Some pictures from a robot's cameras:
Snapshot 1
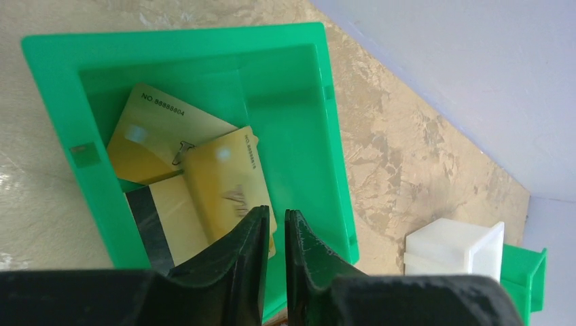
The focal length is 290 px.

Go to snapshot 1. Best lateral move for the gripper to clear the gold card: right.
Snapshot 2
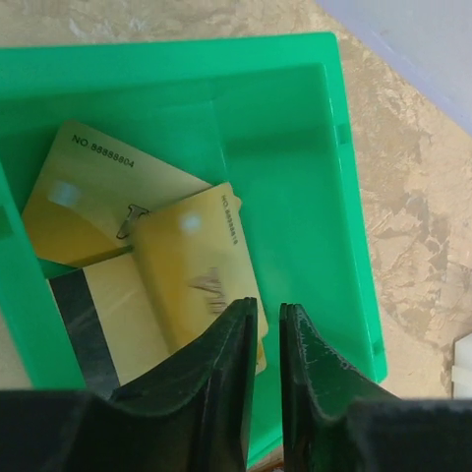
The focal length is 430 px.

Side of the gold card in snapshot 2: left.
